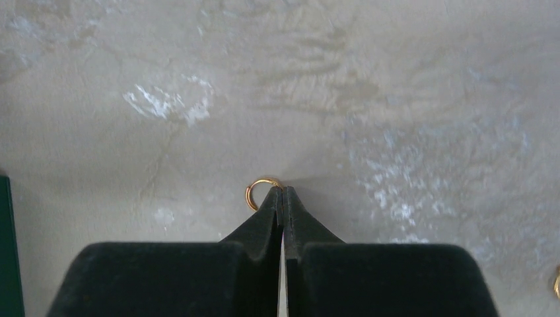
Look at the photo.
What is the depth value of the spot at (220,30)? In cm, please. ~13.6 cm
Determine the distance from the spot at (154,210) to the spot at (220,30). In cm, please. ~10.3 cm
Need depth of the spot at (296,111) from the camera. In cm, please. ~14.3 cm
